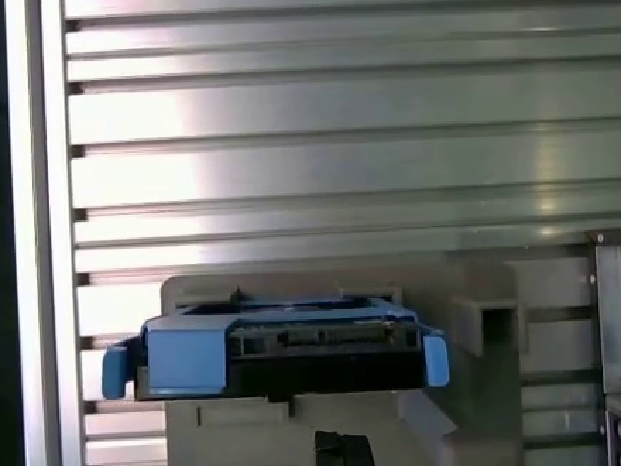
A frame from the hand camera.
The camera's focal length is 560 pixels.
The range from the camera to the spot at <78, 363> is 13.6 inches.
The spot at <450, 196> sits 13.9 inches from the camera.
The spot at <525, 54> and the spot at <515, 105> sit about 1.3 inches from each other.
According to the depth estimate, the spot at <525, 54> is 14.0 inches from the camera.
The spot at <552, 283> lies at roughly 13.8 inches from the camera.
